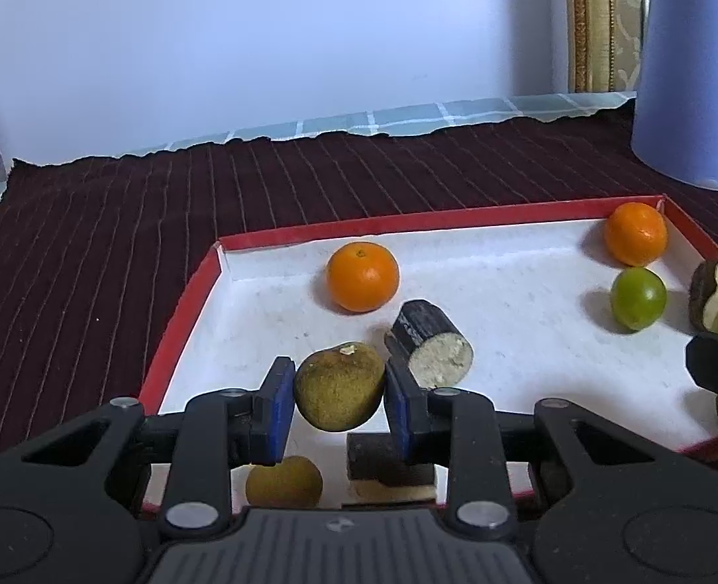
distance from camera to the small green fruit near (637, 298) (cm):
23.0
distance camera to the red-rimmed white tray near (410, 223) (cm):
30.5
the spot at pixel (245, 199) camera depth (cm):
42.7
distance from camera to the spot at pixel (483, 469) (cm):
7.4
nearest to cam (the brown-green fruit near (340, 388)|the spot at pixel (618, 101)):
brown-green fruit near (340, 388)
